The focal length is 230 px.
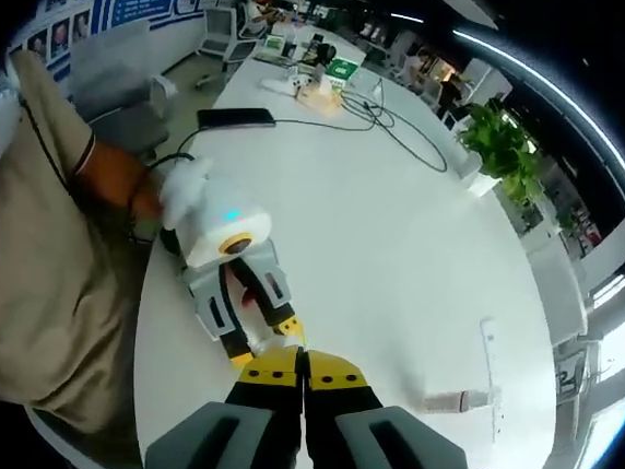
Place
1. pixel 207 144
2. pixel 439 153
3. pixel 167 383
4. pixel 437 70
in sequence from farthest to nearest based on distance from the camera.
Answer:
pixel 437 70
pixel 439 153
pixel 207 144
pixel 167 383

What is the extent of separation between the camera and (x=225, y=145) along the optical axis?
0.365 m

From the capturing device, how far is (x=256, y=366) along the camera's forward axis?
80 mm

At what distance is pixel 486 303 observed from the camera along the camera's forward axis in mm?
399

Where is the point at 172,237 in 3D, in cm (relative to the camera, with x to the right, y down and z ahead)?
(-14.5, 0.3, 20.9)

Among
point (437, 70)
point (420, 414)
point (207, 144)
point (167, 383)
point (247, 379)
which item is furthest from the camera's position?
point (437, 70)

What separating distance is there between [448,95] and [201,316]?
4255 mm

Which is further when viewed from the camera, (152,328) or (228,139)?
(228,139)

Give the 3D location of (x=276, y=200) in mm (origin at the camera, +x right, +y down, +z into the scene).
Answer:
(-52, -50, 337)

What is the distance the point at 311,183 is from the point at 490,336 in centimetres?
48.6

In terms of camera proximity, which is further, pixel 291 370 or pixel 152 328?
pixel 152 328

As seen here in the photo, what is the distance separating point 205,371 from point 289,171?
12.65 inches

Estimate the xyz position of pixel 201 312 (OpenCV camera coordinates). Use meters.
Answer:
(-0.092, 0.065, 0.170)

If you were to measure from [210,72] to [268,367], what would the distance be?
317.5cm

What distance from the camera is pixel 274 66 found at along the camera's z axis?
728mm

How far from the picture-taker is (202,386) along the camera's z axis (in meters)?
0.172

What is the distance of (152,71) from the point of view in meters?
0.742

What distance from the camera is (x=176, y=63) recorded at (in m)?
2.110

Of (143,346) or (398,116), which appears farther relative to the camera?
(398,116)

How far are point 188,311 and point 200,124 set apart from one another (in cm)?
33.8

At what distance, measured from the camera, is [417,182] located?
1.791ft

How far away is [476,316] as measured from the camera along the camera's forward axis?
36.4 centimetres

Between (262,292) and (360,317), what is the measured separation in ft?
0.470
